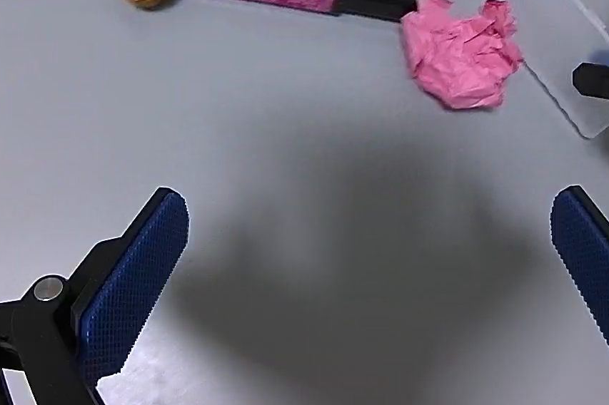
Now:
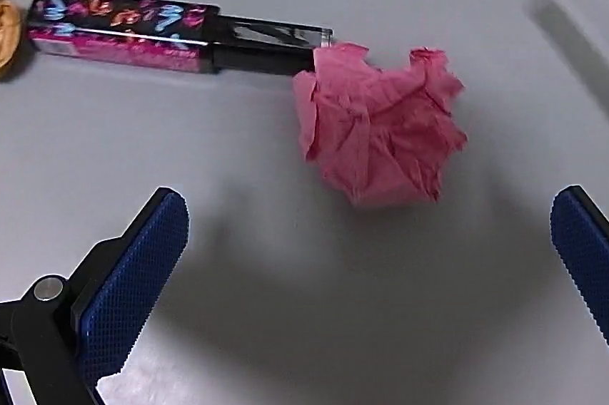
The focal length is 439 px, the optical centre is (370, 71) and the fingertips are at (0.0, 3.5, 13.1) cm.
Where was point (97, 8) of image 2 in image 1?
out of view
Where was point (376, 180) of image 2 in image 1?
[462, 87]
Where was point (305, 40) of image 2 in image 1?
out of view
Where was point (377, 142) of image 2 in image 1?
[461, 63]
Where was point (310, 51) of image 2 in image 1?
out of view
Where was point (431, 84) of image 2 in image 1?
[499, 24]
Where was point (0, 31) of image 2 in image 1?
out of view
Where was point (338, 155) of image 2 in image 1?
[434, 71]
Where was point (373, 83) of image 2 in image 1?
[457, 23]
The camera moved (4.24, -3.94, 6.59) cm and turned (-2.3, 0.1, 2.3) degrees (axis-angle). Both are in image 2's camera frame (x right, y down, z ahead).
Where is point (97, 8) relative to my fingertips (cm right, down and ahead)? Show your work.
Match in image 1: out of view, so can't triangulate
Depth ~ 14.4 cm
Right of the camera ~ -10.5 cm
Down from the camera ~ -2.4 cm
Offset = (right, down, depth) - fingertips = (-10.5, -2.4, 14.4) - (0.0, 3.5, 13.1) = (-10.5, -5.9, 1.3) cm
If I closed now, would that point be between the fingertips? no
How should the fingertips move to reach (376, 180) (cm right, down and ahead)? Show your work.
Match in image 1: (462, 87)
Lens distortion: small
Corrected for the turn = (462, 87) rotated by (2.3, -0.1, -2.3) degrees = (461, 66)
Parallax in y = 66 - 180 = -114 px
Pixels from centre = 66 - 71 = -5 px
Depth = (focal length * move down - pixels from centre * move ahead) / parallax = (439 * (-3.94) - (-5) * 6.59) / (-114) = (-1729.66 - (-32.95)) / (-114) = -1696.71 / (-114) = 14.9 cm
Right of the camera = (x - centre x) * depth / focal length = (376 - 370) * 14.9 / 439 = 0.2 cm
Down from the camera = (y - centre y) * depth / focal length = (180 - 71) * 14.9 / 439 = 3.7 cm
Offset = (right, down, depth) - fingertips = (0.2, 3.7, 14.9) - (0.0, 3.5, 13.1) = (0.2, 0.2, 1.8) cm
If I closed now, would that point be between the fingertips? no
